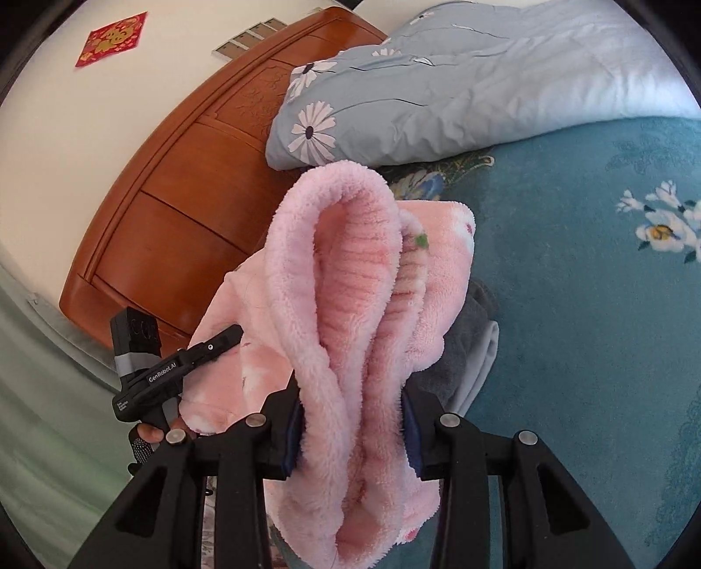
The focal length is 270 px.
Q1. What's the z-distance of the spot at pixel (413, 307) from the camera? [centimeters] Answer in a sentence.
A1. The z-distance from the camera to the spot at pixel (413, 307) is 10.5 centimeters.

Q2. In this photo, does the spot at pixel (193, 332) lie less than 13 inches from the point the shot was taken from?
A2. no

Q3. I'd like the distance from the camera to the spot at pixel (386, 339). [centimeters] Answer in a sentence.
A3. The estimated depth of the spot at pixel (386, 339) from the camera is 9.9 centimeters.

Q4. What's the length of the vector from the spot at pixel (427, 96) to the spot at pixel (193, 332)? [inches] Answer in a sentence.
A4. The real-world distance between the spot at pixel (427, 96) and the spot at pixel (193, 332) is approximately 29.8 inches.

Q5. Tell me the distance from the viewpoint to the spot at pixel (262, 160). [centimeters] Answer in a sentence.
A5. Looking through the camera, the spot at pixel (262, 160) is about 64.5 centimeters away.

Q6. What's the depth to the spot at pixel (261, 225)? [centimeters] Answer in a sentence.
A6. The z-distance from the camera to the spot at pixel (261, 225) is 67.3 centimeters.

